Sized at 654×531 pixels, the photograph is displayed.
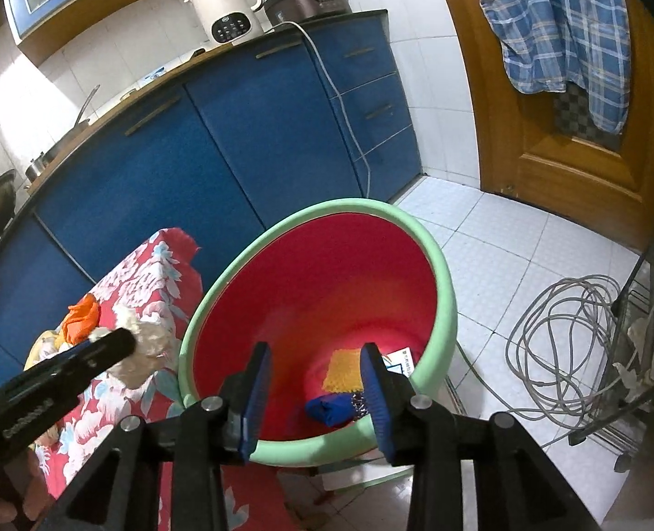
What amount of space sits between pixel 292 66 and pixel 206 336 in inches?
29.44

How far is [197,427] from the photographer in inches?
2.41

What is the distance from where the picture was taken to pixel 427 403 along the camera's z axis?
0.073 metres

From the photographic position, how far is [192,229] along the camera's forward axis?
0.668 metres

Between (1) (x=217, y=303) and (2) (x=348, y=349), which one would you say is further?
(2) (x=348, y=349)

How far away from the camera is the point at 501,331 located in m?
0.633

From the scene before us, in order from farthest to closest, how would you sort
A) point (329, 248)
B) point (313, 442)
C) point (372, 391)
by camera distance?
point (329, 248) → point (313, 442) → point (372, 391)

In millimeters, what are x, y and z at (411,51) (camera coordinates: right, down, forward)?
(322, -800, 798)

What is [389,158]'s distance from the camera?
3.398 feet

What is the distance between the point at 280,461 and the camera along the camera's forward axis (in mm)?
136

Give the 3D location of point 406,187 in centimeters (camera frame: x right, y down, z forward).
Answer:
(35.0, -34.4, 118.2)

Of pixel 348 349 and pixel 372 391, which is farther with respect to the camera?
pixel 348 349

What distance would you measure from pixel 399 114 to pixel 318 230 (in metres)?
0.929

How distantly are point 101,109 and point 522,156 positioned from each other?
1.535 m

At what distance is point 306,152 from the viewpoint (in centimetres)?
79.9

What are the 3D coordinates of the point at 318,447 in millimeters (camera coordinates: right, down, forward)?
(-4, 101, 134)

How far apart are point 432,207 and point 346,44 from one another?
2.291 feet

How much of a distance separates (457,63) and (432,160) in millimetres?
480

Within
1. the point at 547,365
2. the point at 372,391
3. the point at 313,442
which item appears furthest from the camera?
the point at 547,365

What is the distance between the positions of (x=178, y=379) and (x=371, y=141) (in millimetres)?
967

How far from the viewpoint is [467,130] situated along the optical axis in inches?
35.63

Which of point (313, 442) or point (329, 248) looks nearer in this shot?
point (313, 442)

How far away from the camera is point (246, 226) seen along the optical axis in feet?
2.530
